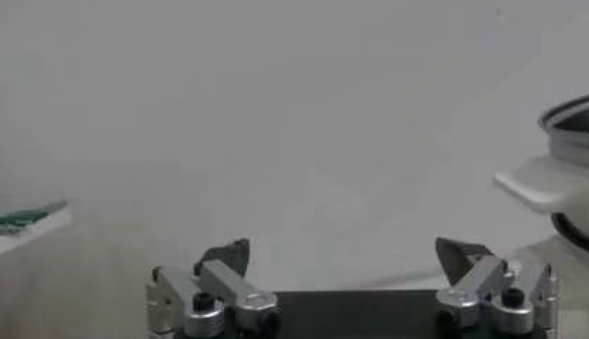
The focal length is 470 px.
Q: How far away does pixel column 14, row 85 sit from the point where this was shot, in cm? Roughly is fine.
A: 71 centimeters.
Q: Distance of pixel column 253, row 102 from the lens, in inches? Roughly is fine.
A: 26 inches.
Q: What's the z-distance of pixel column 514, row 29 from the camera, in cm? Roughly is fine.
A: 57 centimeters.
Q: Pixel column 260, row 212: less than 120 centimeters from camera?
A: Yes.
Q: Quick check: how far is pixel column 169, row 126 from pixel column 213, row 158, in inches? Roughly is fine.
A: 3 inches.
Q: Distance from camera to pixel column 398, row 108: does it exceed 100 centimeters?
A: No.
